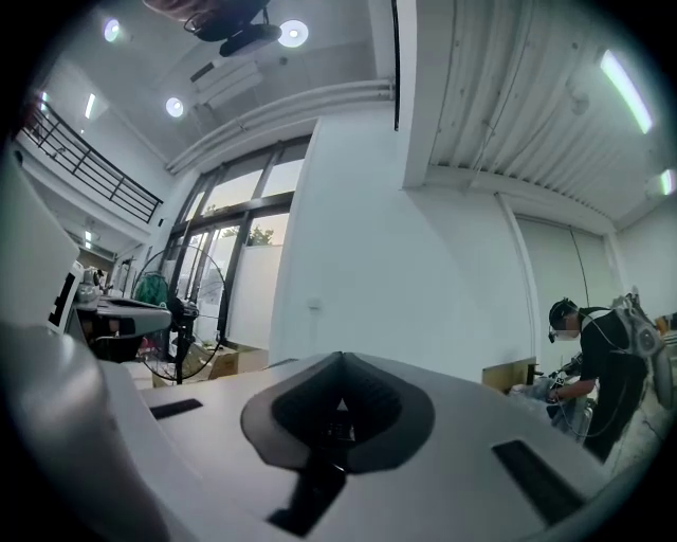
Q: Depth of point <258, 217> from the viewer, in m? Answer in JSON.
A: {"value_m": 2.324}
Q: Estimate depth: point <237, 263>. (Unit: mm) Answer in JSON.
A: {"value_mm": 2081}
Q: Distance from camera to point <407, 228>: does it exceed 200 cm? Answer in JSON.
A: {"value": false}
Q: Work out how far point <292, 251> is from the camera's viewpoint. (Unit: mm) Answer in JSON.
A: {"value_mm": 1559}
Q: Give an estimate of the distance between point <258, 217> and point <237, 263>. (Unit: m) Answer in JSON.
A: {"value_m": 0.808}
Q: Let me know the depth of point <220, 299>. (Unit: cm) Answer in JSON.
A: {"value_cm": 195.2}
